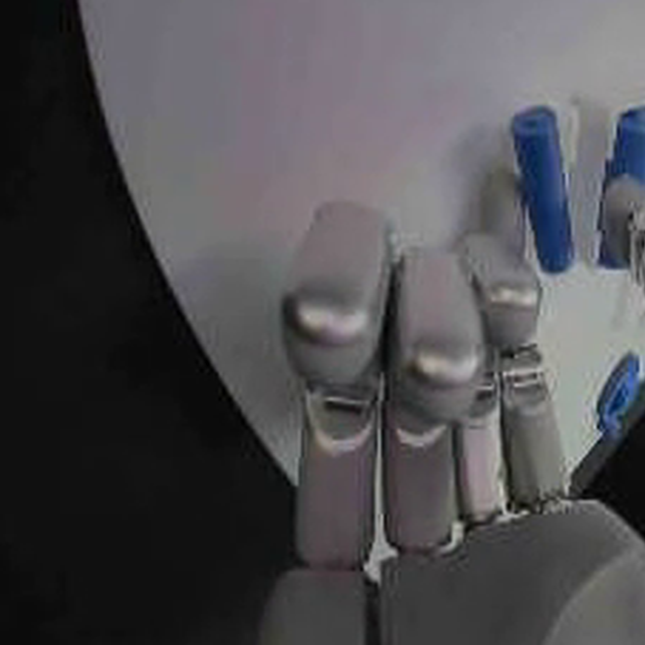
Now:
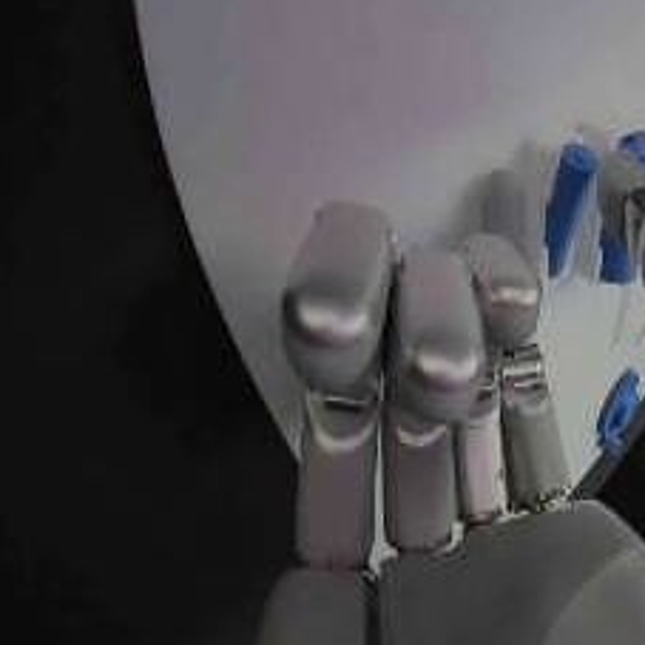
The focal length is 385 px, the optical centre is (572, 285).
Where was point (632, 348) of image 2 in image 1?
[632, 331]
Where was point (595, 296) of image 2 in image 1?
[594, 282]
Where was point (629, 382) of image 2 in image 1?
[629, 365]
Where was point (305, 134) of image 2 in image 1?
[266, 112]
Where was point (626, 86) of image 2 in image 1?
[629, 57]
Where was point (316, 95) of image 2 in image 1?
[277, 68]
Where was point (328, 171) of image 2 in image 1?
[292, 152]
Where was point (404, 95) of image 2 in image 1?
[377, 65]
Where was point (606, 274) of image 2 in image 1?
[605, 258]
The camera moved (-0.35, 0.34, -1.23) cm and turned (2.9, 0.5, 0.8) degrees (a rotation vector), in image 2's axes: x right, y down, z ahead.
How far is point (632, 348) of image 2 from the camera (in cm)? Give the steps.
In image 1: (632, 331)
Lens distortion: too large to triangulate
Estimated depth: about 36.2 cm
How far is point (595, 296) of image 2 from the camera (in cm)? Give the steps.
In image 1: (594, 282)
Lens distortion: small
Without the rotation = (594, 282) rotated by (-2.9, -0.5, -0.8) degrees = (591, 301)
Disparity in y = 301 - 296 = 5 px, too small to triangulate
Estimated depth: about 25.0 cm
